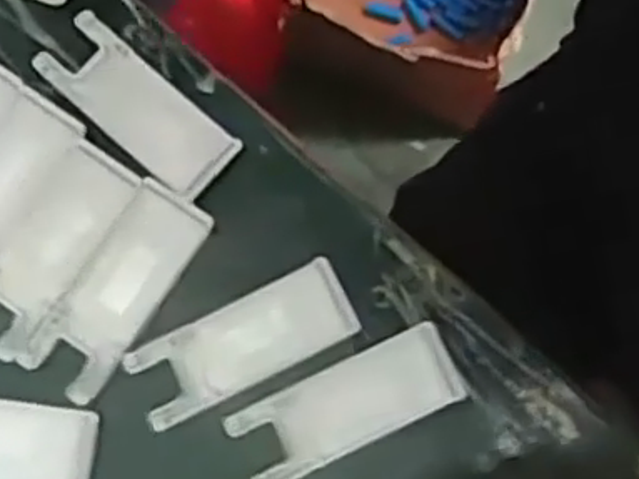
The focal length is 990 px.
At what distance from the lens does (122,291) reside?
472 mm

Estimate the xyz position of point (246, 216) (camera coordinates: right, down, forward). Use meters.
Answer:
(-0.035, -0.011, 0.479)

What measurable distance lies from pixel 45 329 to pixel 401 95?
35.41 inches

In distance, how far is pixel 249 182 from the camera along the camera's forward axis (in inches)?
19.04

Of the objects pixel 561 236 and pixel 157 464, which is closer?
pixel 157 464

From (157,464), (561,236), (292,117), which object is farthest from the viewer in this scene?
(292,117)

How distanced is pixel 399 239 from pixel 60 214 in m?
0.164

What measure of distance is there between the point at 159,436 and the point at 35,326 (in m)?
0.078

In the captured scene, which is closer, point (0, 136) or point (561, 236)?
point (0, 136)

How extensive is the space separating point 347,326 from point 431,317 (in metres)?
0.040

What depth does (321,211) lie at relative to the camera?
485mm

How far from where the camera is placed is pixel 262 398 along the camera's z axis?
0.463 m

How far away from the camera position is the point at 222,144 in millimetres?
479

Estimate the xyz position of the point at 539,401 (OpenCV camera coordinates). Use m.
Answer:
(0.105, 0.077, 0.474)

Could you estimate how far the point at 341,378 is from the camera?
0.465 m

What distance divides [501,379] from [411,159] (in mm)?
809

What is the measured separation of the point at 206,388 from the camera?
1.528 ft

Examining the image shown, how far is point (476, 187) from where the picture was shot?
0.720 meters

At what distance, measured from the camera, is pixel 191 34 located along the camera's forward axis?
1.206 meters

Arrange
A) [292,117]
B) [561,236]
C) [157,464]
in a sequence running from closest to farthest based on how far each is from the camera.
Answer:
[157,464]
[561,236]
[292,117]

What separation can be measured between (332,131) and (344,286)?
86.2cm

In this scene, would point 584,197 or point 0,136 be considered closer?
point 0,136

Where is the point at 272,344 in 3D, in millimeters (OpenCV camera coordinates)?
(-22, 50, 469)
